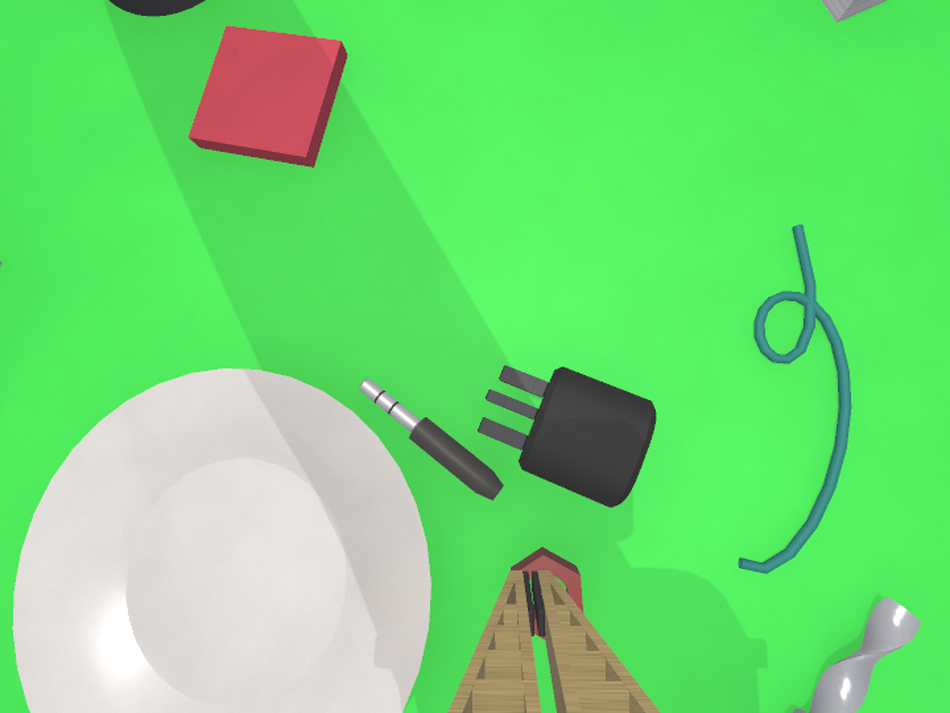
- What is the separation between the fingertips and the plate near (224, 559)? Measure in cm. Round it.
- 13 centimeters away.
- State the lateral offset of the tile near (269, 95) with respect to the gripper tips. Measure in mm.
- Roughly 116 millimeters to the left for the tile near (269, 95).
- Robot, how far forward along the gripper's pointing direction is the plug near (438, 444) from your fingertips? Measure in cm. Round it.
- 4 centimeters or so.
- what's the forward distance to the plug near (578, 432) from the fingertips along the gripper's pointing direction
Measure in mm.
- Close to 8 millimeters.
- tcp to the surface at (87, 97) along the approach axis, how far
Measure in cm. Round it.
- 9 centimeters from the fingertips.
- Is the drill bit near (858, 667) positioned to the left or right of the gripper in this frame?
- Right, that's it.
